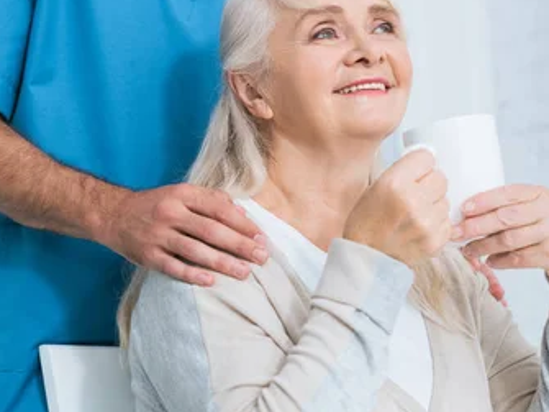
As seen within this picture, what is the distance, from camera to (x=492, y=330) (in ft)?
4.15

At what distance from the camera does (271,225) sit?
45.5 inches

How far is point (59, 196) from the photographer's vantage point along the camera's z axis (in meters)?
1.18

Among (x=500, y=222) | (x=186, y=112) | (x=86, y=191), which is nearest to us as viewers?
(x=500, y=222)

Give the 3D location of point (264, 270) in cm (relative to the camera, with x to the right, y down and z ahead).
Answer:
(-1, 6, 109)

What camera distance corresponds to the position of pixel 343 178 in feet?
4.04

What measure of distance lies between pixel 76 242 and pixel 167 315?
0.30m

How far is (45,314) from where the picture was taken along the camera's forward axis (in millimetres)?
1298

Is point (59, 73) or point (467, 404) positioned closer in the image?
point (467, 404)

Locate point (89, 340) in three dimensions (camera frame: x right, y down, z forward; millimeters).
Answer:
(-213, 155, 1326)

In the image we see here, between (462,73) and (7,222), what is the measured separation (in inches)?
56.7

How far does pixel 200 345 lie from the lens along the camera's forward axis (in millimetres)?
1010

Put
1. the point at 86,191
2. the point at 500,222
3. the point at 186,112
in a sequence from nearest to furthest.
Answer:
1. the point at 500,222
2. the point at 86,191
3. the point at 186,112

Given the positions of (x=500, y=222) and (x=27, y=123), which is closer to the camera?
(x=500, y=222)

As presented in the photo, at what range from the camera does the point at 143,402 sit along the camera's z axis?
3.66 feet

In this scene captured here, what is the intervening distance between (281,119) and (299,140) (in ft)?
0.11

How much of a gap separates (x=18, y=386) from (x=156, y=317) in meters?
0.28

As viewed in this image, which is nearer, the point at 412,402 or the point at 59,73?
the point at 412,402

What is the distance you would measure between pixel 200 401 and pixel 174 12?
0.60 metres

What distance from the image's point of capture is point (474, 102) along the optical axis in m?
2.54

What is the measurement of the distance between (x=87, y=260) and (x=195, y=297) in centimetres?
32

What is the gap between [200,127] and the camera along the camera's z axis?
56.8 inches

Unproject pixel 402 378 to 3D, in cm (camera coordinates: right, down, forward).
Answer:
(12, 16, 109)
